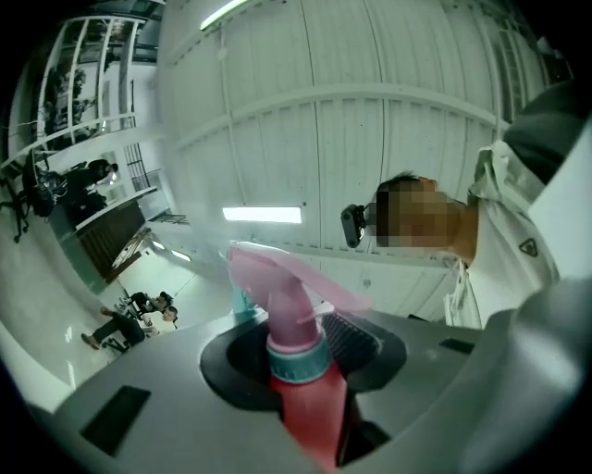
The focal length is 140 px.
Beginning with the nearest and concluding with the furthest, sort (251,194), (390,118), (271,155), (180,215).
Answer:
(390,118)
(271,155)
(251,194)
(180,215)

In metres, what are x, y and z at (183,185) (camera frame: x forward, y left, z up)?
(2.467, 2.490, 1.117)

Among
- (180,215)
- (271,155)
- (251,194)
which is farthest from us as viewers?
(180,215)

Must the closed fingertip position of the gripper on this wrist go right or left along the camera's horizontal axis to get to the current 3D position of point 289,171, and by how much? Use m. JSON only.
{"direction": "left", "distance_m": 0.110}

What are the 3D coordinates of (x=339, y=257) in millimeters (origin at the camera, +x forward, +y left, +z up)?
(2161, -672, -337)

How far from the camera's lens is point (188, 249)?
3.80 meters

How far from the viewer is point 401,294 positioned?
223.7cm

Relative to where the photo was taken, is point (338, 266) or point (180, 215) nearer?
point (338, 266)

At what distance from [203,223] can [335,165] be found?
3.08m

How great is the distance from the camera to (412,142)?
1.12 metres

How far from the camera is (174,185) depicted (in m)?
2.49

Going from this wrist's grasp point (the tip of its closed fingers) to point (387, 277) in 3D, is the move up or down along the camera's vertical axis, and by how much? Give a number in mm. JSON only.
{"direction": "down", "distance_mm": 656}

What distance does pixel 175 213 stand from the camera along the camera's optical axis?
425.5 cm

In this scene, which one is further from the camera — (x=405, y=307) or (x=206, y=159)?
(x=405, y=307)

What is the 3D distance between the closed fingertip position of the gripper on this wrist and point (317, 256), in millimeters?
2222

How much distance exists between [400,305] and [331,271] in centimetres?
177.5

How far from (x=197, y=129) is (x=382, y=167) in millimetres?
2677

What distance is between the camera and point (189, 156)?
2061mm

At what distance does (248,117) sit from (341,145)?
1264 mm

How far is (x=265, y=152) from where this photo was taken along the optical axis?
170.2cm

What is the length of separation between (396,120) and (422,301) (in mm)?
3147

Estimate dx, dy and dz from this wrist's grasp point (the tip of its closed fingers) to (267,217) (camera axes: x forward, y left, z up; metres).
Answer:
(1.607, 0.381, 0.298)

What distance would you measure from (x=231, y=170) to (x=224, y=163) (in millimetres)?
187

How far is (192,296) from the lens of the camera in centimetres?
289.2

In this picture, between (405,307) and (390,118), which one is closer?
(390,118)

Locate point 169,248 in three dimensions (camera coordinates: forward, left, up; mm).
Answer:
(4055, 4657, -434)

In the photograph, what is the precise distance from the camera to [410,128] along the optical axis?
1043 mm
